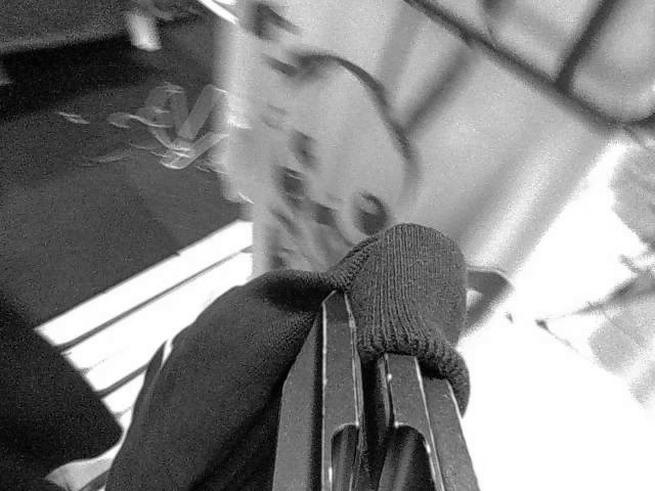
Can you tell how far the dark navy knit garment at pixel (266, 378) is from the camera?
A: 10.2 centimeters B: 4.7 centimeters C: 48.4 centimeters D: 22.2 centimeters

A: 10.2 centimeters

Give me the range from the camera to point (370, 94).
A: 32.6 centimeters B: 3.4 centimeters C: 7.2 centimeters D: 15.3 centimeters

A: 32.6 centimeters

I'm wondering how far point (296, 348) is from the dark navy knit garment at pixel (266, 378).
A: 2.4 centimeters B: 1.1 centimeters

B: 1.1 centimeters

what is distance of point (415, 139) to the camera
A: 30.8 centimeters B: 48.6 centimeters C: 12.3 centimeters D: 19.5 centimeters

A: 30.8 centimeters

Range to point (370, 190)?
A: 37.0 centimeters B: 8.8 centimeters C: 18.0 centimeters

A: 37.0 centimeters

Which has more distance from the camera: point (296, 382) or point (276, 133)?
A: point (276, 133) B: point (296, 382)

A: point (276, 133)

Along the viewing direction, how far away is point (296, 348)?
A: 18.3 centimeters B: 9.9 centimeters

B: 9.9 centimeters

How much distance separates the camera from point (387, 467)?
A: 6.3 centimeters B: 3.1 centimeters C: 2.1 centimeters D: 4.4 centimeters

A: 6.3 centimeters

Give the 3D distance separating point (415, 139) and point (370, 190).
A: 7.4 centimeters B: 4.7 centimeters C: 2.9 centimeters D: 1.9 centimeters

A: 7.4 centimeters

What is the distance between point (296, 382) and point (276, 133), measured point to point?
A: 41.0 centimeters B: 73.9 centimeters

A: 41.0 centimeters

